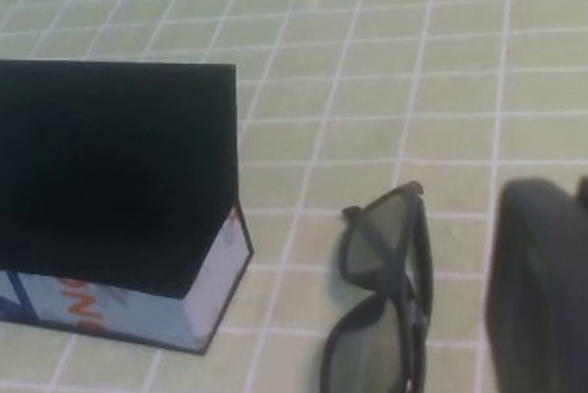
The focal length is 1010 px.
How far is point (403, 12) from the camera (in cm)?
66.6
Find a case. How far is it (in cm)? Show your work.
Location: (99, 186)
Edges: (67, 330), (113, 63)
Apparent span = sqrt((113 - 67)^2 + (330 - 63)^2) = 271 px
Real span ≈ 13.4 cm
Distance from the camera = focal length * real span / apparent span = 1010 * 13.4 / 271 = 49.9 cm
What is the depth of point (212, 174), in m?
0.487
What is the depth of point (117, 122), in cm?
50.5
